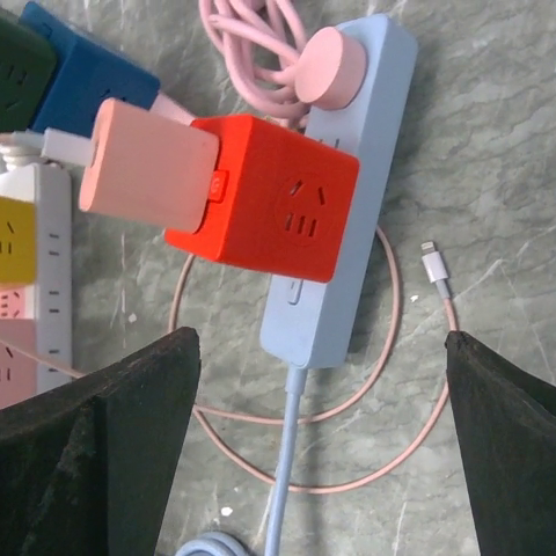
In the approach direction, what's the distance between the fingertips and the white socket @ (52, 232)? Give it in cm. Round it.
17
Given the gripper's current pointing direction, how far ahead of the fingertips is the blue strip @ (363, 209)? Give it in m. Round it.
0.10
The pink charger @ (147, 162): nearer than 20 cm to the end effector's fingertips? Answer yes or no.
yes
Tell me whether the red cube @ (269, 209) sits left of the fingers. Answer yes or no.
yes
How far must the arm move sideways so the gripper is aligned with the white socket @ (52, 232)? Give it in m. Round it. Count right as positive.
-0.20
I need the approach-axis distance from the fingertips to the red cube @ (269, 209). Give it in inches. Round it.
3
